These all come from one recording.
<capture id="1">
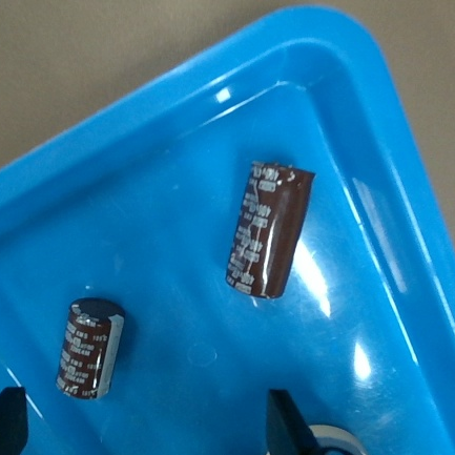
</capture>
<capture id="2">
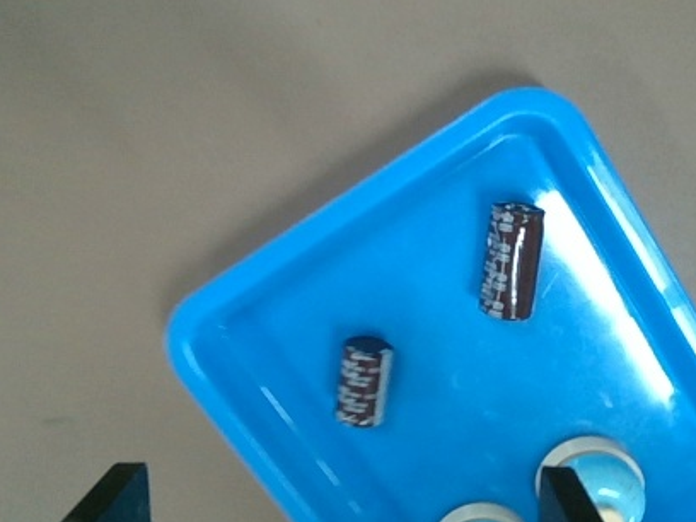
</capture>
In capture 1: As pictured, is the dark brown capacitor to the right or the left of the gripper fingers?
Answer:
Left.
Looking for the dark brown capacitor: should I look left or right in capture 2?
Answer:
Right.
